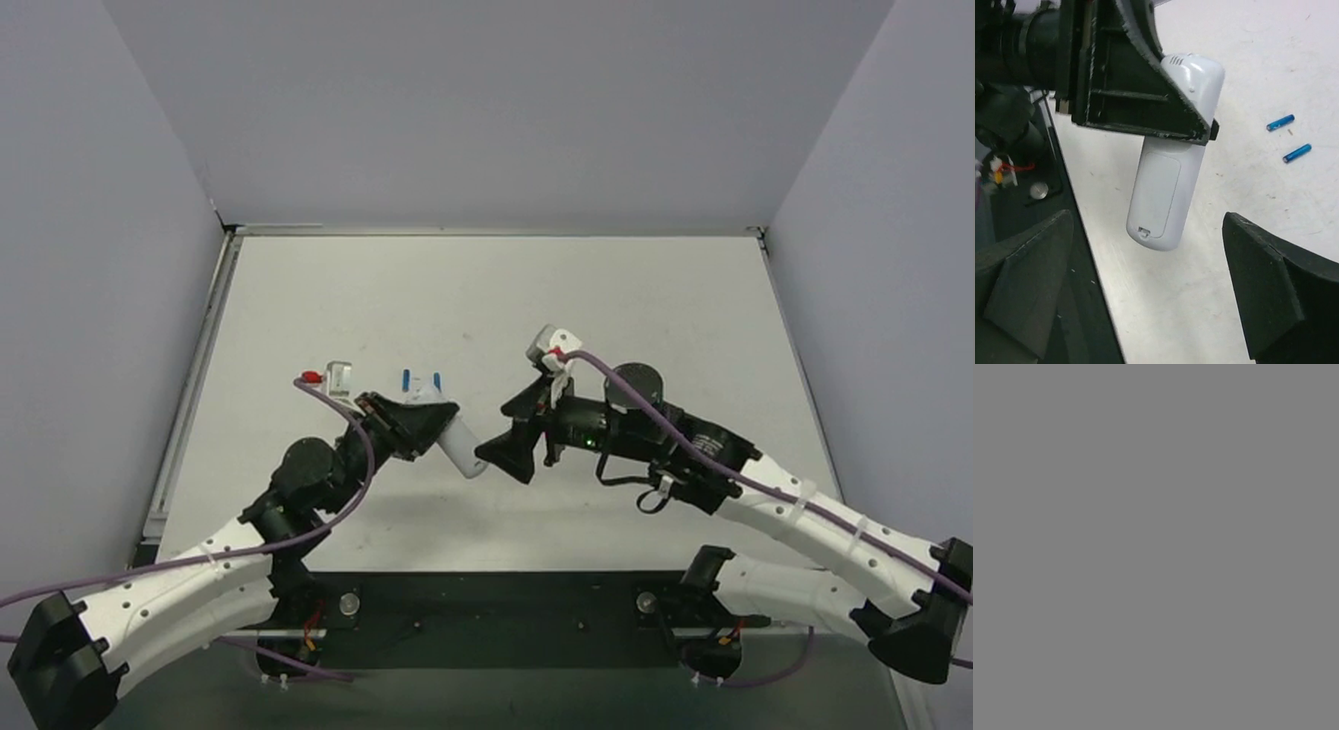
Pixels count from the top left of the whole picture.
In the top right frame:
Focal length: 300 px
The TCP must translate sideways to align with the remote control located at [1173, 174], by 1.7 centimeters to the right.
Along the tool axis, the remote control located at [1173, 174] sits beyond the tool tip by 5.3 centimeters.
